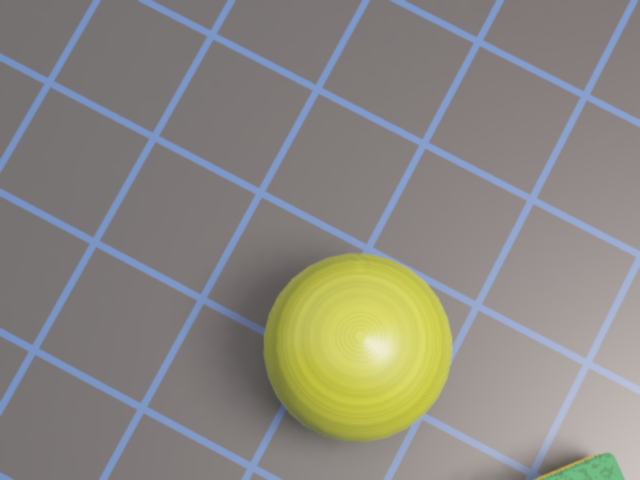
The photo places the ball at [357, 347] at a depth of 542mm.
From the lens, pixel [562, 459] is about 606mm away.
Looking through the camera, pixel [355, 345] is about 542mm away.
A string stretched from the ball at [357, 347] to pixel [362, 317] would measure 11mm.
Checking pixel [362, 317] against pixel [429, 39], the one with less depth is pixel [362, 317].
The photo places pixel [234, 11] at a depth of 638mm.
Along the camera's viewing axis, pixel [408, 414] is 558mm out.
